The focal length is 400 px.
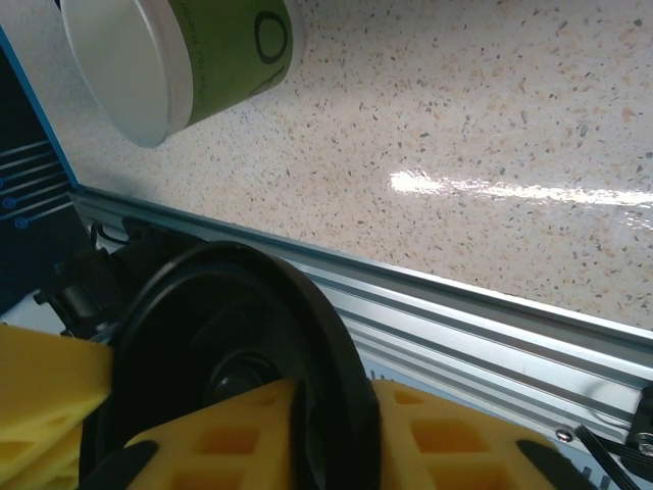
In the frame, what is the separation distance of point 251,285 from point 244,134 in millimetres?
262

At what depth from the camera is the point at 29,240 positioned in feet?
2.23

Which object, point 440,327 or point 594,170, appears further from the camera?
point 440,327

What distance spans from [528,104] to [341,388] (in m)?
0.18

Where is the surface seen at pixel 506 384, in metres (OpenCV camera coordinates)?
(0.128, 0.097, 0.283)

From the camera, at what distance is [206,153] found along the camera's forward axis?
14.90 inches

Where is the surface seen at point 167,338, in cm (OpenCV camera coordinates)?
(-4.9, 2.7, 12.2)

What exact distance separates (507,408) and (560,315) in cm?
9.5

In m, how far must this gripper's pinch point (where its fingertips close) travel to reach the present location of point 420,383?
0.27

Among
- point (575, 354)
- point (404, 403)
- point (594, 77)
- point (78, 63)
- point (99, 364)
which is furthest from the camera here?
point (575, 354)

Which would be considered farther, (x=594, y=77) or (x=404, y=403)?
(x=594, y=77)

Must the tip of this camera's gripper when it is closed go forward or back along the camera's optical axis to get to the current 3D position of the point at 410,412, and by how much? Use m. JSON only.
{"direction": "back", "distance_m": 0.021}

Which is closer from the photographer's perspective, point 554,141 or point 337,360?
point 337,360

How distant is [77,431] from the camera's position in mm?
119

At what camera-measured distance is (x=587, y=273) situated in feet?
0.69

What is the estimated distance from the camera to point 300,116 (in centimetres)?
28.4

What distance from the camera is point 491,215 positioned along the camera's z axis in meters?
0.23

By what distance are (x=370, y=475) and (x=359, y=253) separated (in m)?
0.24

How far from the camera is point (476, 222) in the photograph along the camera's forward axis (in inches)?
9.33

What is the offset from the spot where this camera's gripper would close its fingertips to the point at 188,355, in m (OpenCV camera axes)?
(-0.046, -0.001, 0.034)

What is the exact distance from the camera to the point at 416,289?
297mm

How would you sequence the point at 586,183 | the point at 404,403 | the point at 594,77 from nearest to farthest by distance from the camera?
the point at 404,403, the point at 594,77, the point at 586,183

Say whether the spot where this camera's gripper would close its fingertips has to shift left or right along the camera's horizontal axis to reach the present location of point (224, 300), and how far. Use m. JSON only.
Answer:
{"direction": "left", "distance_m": 0.032}

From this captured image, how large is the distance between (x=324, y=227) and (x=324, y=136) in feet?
0.25

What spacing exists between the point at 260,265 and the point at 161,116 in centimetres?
13.6

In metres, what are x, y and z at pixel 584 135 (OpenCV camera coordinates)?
(0.118, -0.052, 0.182)

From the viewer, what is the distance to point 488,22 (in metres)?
0.18
